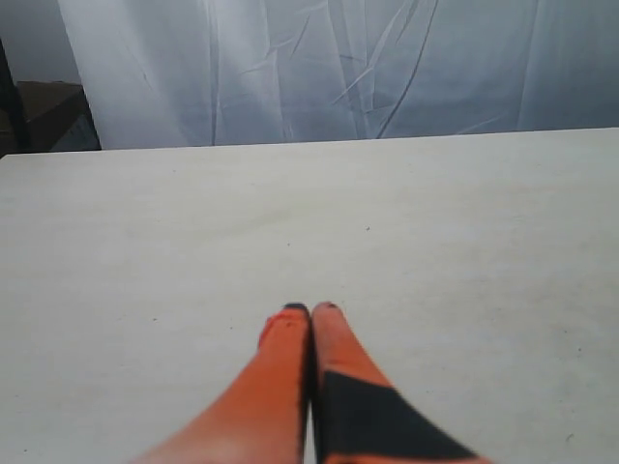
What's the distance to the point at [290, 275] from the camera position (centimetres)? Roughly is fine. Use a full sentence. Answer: The point at [290, 275] is at a depth of 43 centimetres.
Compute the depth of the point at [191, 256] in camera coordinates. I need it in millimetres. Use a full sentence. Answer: The z-distance from the camera to the point at [191, 256] is 462 millimetres.
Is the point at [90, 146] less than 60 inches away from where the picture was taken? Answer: Yes.
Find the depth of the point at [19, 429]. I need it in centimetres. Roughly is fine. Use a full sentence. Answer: The point at [19, 429] is at a depth of 31 centimetres.
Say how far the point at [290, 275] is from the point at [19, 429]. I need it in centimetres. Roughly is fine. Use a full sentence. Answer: The estimated distance from the point at [19, 429] to the point at [290, 275] is 23 centimetres.
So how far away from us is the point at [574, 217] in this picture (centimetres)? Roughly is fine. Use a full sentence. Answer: From the lens, the point at [574, 217] is about 50 centimetres away.
